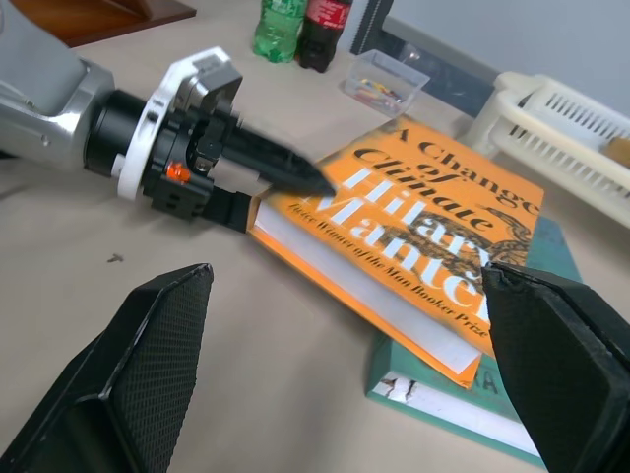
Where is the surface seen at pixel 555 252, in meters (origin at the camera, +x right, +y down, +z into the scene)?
(0.220, 0.013, 0.347)

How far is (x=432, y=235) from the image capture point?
0.255 metres

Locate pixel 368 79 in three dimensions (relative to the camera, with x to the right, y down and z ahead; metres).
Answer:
(0.086, -0.233, 0.570)

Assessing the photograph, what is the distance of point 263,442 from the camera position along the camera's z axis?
18.7 centimetres

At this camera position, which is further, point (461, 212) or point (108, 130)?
point (461, 212)

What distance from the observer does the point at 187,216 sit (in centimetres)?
24.5

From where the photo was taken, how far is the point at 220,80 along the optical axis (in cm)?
25.8

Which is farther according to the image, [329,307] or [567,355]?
[329,307]

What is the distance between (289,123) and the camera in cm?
42.9

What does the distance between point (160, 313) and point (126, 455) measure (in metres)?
0.023

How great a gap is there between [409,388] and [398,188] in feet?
0.454

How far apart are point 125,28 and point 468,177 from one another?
42.1 centimetres

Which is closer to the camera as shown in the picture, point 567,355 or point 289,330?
point 567,355

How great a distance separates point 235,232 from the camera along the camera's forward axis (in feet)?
0.925

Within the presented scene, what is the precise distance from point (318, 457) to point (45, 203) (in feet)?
0.724

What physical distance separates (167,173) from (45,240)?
83mm

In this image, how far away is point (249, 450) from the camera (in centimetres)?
18.2

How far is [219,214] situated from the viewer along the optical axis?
0.266m

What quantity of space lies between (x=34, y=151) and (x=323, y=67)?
0.437 m

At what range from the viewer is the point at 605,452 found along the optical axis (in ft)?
0.193

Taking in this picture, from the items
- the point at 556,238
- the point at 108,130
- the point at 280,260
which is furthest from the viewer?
the point at 556,238

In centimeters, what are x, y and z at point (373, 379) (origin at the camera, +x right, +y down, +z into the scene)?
(3.7, 8.2, 22.5)

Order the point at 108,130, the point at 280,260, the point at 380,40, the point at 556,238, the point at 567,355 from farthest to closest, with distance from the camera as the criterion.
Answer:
the point at 380,40, the point at 556,238, the point at 280,260, the point at 108,130, the point at 567,355
